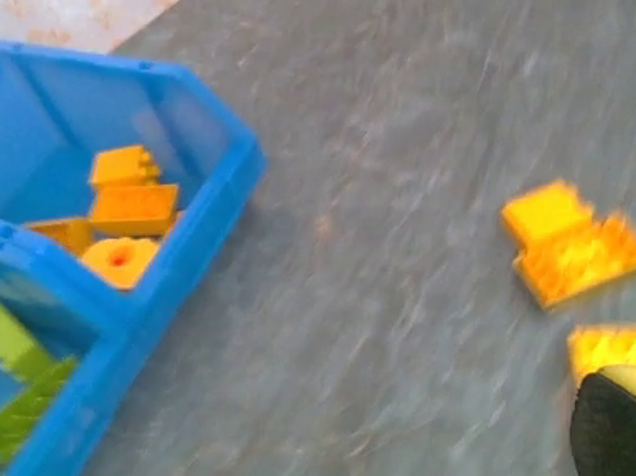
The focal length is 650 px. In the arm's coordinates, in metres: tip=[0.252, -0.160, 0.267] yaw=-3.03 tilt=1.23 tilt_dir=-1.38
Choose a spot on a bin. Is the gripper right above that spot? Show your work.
Bin: pixel (180, 252)
Where the gripper would land: below the picture
Offset right in the picture ≈ -0.106 m
Offset up in the picture ≈ 0.193 m
Picture right, in the arm's axes = (cos(yaw), sin(yaw)) = (cos(-3.03), sin(-3.03)) = (-0.994, -0.111)
Picture up, in the arm's axes = (-sin(yaw), cos(yaw)) = (0.111, -0.994)
Move = offset right · picture right + offset up · picture up = -0.106 · (-0.994, -0.111) + 0.193 · (0.111, -0.994) = (0.127, -0.180) m
Target = tip + move = (0.252, -0.160) + (0.127, -0.180) = (0.379, -0.340) m
Length of the move = √(0.127² + (-0.180)²) = 0.220 m
Lined up (within 0.02 m)? 0.220 ≥ 0.02, so no
